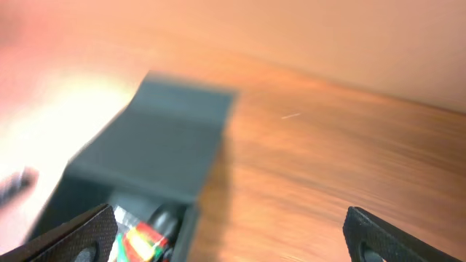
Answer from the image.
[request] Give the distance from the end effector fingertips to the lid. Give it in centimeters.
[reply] roughly 30.5 centimetres
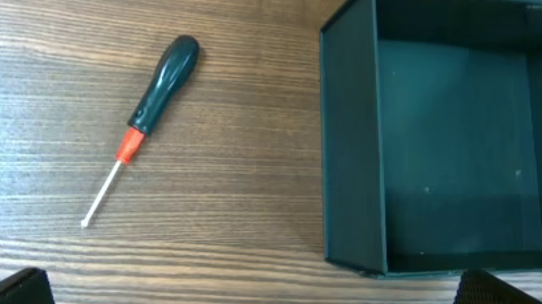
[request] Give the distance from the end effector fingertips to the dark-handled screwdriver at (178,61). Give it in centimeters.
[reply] roughly 22.2 centimetres
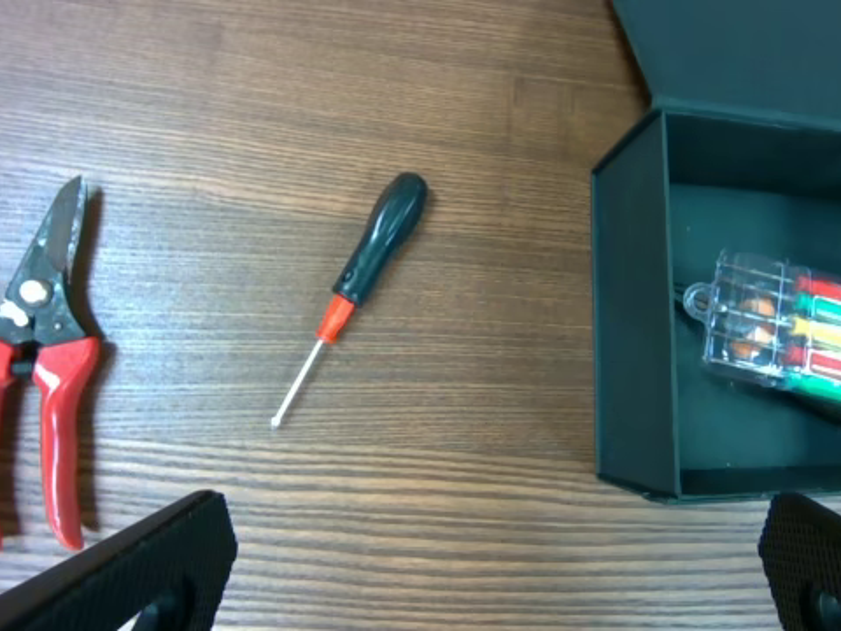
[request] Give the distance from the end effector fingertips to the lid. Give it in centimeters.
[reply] roughly 32.2 centimetres
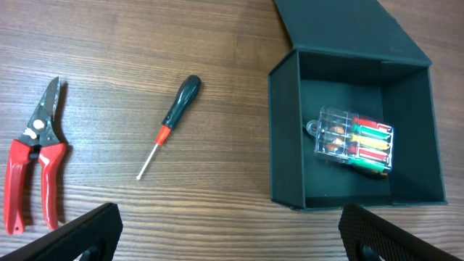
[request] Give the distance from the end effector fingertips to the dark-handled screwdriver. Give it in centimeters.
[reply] roughly 22.3 centimetres
